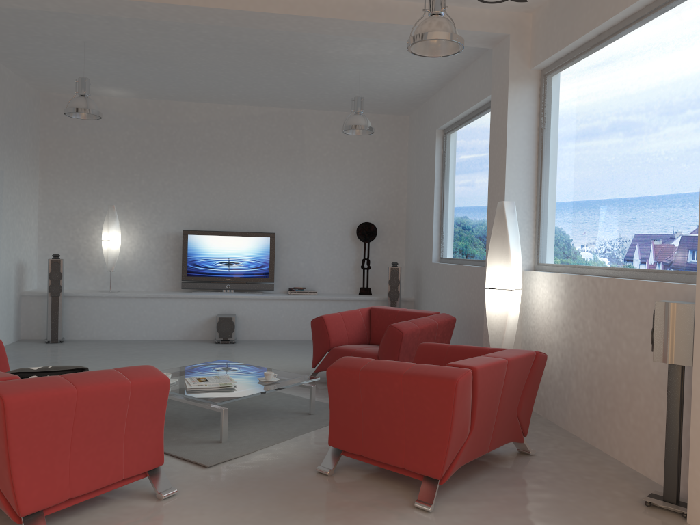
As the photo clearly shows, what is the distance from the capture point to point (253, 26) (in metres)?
5.37

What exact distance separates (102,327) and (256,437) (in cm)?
503

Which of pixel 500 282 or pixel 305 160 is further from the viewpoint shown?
pixel 305 160

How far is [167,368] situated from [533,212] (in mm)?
4140

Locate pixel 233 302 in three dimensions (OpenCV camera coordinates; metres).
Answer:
(-1.67, 0.57, 8.70)

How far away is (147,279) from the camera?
9088 mm

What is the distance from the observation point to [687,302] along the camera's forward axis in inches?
127

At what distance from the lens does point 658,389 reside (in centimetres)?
363

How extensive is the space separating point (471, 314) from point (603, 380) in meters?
2.58

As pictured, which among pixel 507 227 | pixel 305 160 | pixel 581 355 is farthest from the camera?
pixel 305 160

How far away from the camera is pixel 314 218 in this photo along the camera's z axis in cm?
947

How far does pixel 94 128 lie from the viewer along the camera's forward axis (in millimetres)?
8917

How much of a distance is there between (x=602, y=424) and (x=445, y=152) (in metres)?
4.76

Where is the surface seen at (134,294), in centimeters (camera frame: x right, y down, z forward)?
(-300, 44, 844)

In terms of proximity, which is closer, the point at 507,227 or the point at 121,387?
the point at 121,387

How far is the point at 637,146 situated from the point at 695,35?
0.77m

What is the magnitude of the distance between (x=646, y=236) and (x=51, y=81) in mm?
7647

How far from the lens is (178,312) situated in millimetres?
8586

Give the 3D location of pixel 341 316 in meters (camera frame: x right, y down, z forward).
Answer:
(-0.09, 0.55, 6.20)

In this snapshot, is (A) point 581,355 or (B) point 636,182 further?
(A) point 581,355

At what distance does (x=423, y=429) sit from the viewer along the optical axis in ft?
10.7

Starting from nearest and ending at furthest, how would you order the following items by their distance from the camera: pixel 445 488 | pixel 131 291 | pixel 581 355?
pixel 445 488 → pixel 581 355 → pixel 131 291

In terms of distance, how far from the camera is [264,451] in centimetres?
399
